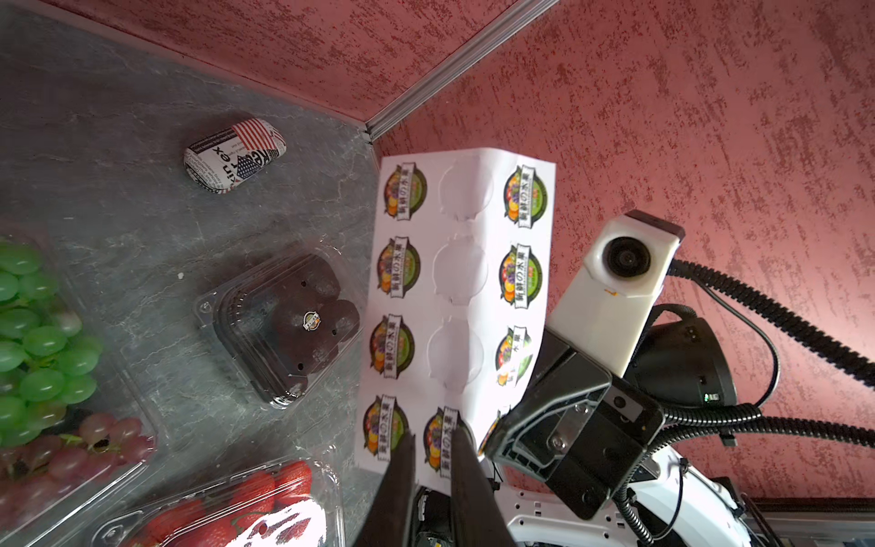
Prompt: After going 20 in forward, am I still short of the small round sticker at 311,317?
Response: no

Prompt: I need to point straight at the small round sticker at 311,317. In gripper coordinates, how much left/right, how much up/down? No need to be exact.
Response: 15 cm left, 13 cm down

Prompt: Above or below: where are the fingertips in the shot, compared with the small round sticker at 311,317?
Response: below

